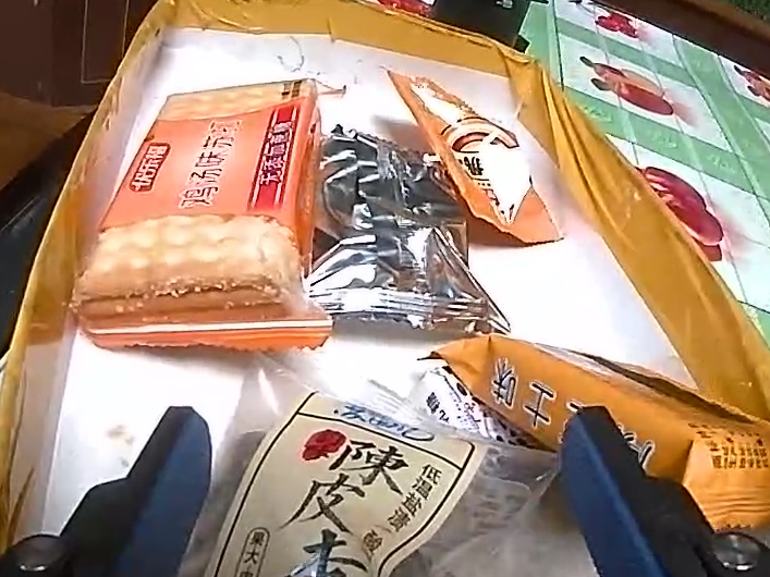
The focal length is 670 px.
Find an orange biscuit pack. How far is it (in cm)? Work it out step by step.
Position in the image: (487, 164)
Endpoints: (439, 85), (534, 243)
Span in pixels = √((534 − 439)² + (243 − 85)²) = 184 px
Real span ≈ 7.9 cm
Depth = focal length × real span ÷ span in pixels = 670 × 7.9 ÷ 184 = 28.8 cm
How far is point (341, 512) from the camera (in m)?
0.112
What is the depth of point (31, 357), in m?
0.123
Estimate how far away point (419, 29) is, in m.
0.307
